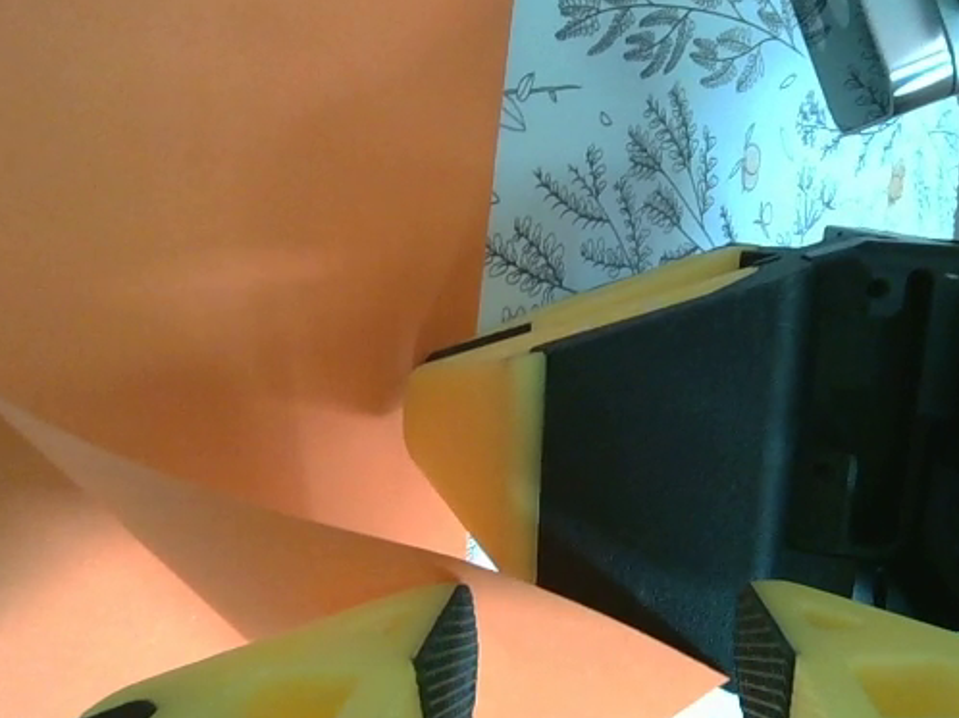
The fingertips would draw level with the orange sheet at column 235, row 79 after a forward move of 40 millimetres.
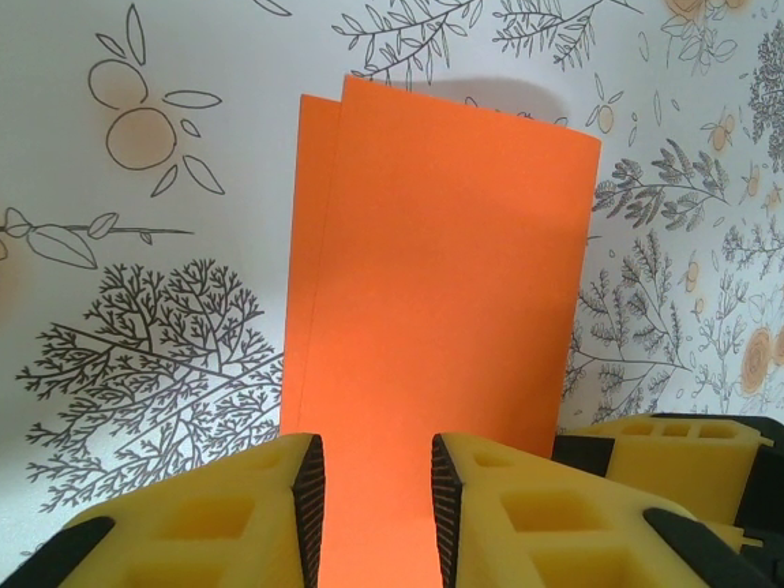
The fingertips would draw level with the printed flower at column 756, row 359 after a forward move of 175 millimetres.
